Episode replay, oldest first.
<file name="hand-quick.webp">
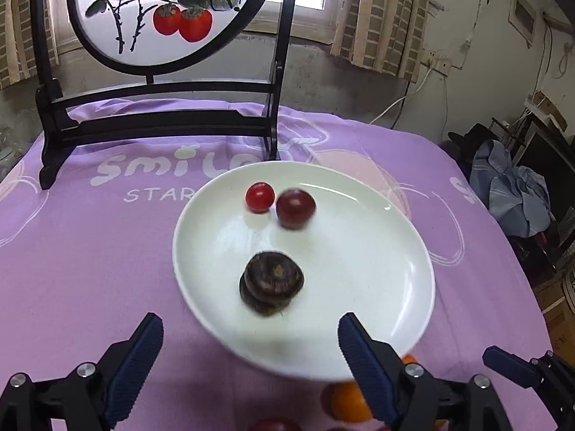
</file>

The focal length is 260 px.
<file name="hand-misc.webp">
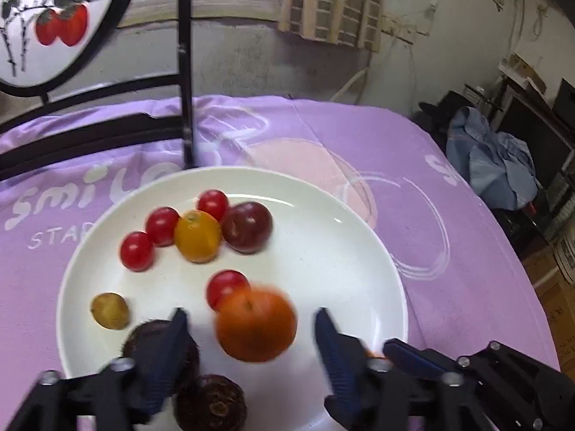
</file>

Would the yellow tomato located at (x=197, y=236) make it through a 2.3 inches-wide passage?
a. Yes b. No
a
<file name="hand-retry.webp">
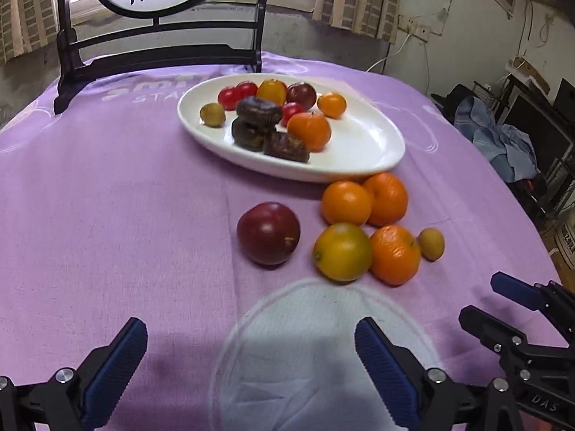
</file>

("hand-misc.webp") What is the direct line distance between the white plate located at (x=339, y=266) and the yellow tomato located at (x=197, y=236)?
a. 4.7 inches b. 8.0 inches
a
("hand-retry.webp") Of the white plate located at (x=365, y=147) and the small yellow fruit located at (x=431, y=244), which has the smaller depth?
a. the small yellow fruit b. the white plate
a
